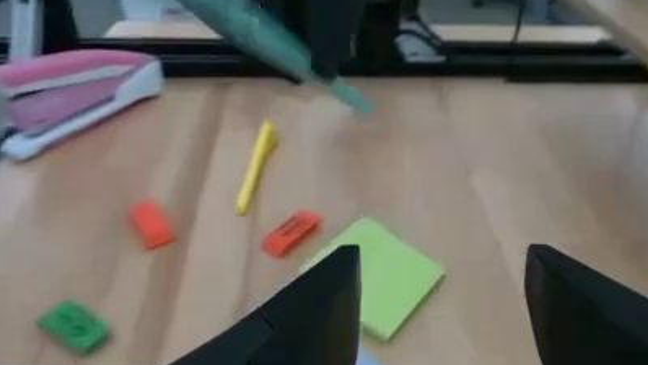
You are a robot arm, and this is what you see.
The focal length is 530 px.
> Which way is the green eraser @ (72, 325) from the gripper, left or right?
left
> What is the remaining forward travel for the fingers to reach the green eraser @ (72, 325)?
roughly 169 mm
